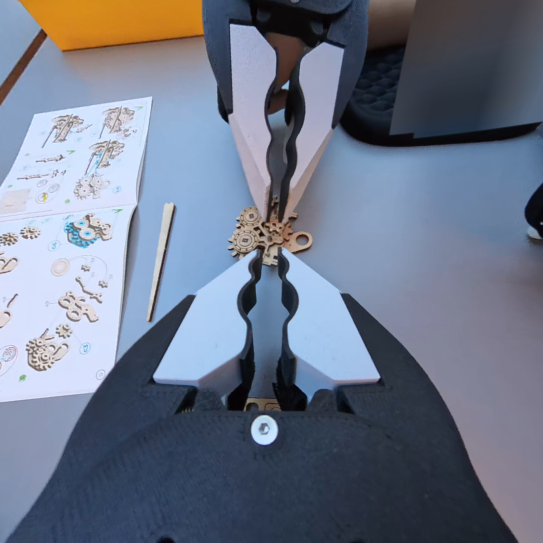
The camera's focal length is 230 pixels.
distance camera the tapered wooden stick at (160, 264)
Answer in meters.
0.181 m
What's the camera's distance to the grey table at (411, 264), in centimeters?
16.9 cm
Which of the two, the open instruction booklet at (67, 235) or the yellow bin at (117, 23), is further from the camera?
the yellow bin
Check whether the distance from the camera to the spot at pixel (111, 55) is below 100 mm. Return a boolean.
false
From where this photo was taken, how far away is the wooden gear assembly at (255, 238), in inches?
6.8 in
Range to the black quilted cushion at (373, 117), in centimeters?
20.3 cm
